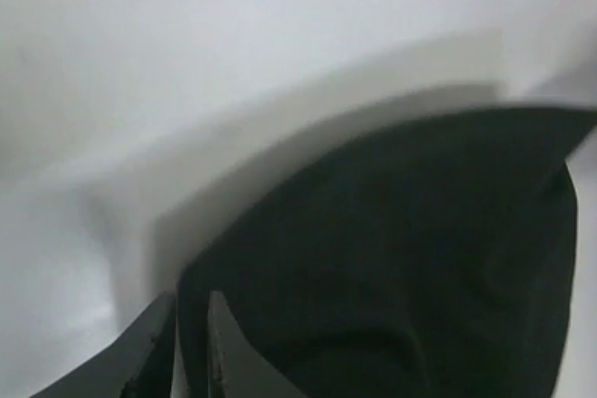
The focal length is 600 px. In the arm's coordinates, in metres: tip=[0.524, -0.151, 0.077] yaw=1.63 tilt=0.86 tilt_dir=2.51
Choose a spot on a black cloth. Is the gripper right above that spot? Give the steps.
Black cloth: pixel (401, 274)
Where the gripper would land: (87, 248)
Error right in the image ~ 0.131 m
Error up in the image ~ -0.027 m
Image right, in the arm's axes = (cos(yaw), sin(yaw)) = (cos(1.63), sin(1.63)) = (-0.059, 0.998)
Image up, in the arm's axes = (-sin(yaw), cos(yaw)) = (-0.998, -0.059)
Move = error right * image right + error up * image up = 0.131 * (-0.059, 0.998) + (-0.027) * (-0.998, -0.059) = (0.019, 0.132) m
Goal = tip + move = (0.524, -0.151) + (0.019, 0.132) = (0.543, -0.019) m
Length of the move = sqrt(0.019**2 + 0.132**2) = 0.133 m
Lined up (within 0.02 m)? 0.133 >= 0.02, so no
